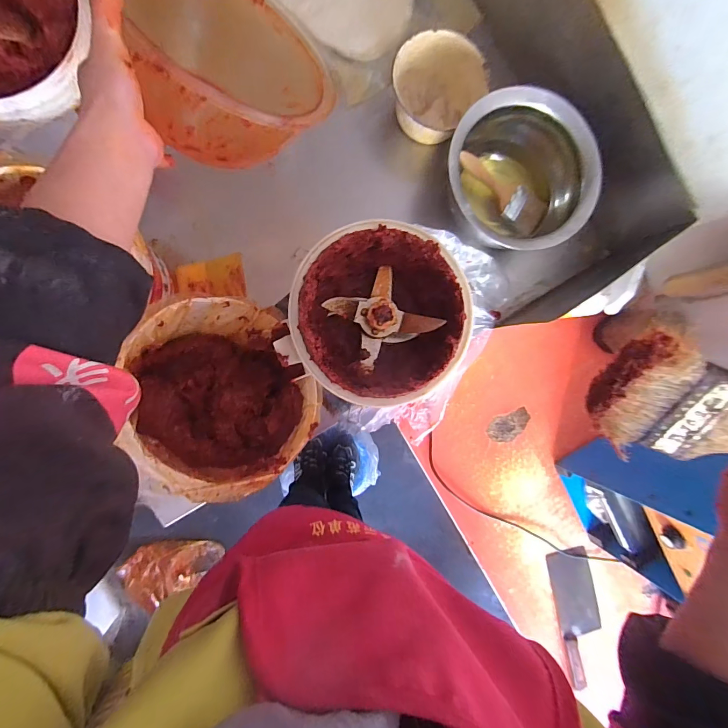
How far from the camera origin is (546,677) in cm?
24.1

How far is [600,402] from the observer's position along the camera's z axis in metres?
0.251

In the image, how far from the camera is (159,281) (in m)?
0.546

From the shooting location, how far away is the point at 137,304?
0.257m

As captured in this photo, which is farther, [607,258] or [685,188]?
[607,258]

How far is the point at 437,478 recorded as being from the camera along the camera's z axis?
801mm

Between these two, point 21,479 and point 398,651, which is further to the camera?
point 398,651

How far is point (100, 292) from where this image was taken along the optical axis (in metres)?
0.226

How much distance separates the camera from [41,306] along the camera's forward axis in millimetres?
205

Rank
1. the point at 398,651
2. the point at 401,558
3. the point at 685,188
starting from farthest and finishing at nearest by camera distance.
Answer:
1. the point at 685,188
2. the point at 401,558
3. the point at 398,651

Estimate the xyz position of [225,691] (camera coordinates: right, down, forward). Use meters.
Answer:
(-0.061, 0.144, 0.167)

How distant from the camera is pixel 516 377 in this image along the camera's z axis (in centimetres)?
83.6

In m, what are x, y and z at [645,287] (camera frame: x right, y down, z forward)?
(0.524, -0.142, 0.707)

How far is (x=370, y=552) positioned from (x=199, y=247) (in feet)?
1.970

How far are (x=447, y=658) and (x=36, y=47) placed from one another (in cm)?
74.5

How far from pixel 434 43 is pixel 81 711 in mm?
866

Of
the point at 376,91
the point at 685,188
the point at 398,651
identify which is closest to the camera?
the point at 398,651

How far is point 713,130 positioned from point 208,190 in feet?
2.476

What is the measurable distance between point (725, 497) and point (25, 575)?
44.0 cm

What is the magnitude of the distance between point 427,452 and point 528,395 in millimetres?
259

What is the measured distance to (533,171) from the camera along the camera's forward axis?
0.704 meters

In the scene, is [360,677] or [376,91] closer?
[360,677]

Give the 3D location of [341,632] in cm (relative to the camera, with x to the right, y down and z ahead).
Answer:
(-1.2, 14.4, 20.3)
